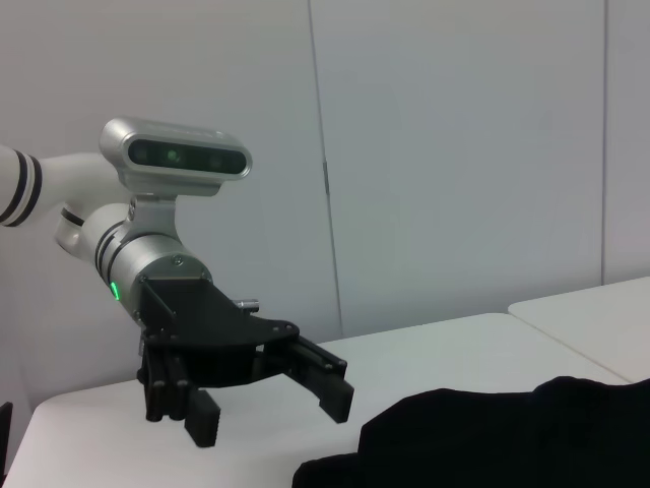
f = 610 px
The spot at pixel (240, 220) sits 31.1 in from the camera.
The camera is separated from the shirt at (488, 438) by 20.7 in.
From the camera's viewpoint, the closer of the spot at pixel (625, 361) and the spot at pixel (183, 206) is the spot at pixel (625, 361).
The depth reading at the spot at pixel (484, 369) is 26.3 in.
